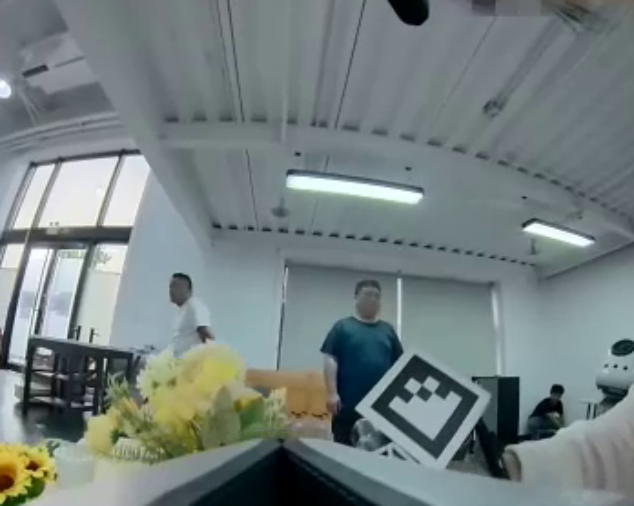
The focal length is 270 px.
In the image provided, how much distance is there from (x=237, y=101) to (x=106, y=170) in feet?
13.691

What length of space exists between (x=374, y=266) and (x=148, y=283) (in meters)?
3.221

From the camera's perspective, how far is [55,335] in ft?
9.975

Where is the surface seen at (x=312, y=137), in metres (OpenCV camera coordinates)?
(-0.022, -0.902, 2.125)

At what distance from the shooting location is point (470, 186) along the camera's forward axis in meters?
2.712

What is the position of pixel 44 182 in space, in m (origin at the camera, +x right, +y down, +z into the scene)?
(-5.365, -1.699, 4.023)

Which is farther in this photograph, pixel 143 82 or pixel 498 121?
pixel 498 121

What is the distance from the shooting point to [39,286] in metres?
3.250

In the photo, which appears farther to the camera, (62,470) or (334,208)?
(334,208)

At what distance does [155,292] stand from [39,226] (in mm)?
3127

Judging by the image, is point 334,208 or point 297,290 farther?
point 297,290

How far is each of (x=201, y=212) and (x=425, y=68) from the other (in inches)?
104.26

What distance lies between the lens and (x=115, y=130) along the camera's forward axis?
13.749ft

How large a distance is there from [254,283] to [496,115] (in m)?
3.167

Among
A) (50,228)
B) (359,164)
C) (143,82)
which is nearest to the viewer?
(143,82)

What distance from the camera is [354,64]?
164.8 centimetres

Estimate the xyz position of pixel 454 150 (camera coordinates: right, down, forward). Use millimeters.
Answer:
(1181, -901, 2288)

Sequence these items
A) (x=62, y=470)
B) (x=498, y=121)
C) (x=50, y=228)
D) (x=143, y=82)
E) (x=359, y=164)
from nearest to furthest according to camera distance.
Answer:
(x=62, y=470) < (x=143, y=82) < (x=498, y=121) < (x=359, y=164) < (x=50, y=228)

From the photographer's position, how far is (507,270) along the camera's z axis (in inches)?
169.84

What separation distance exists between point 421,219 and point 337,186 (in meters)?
1.579

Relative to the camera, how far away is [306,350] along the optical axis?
11.652ft

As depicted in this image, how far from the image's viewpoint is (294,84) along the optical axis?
179.0 cm

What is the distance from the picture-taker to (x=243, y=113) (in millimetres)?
2011
